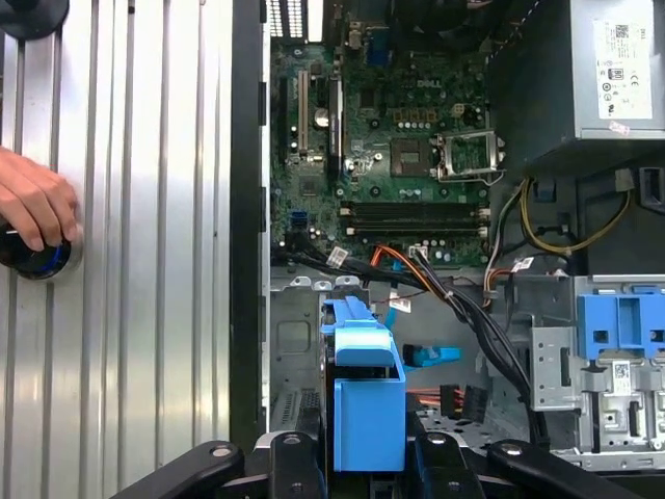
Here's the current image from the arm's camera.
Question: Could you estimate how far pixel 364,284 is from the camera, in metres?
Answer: approx. 0.389 metres

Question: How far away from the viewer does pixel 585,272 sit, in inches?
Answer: approx. 17.5 inches

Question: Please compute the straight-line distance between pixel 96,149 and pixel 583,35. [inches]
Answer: approx. 18.9 inches

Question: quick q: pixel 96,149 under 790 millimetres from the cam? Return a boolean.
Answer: true

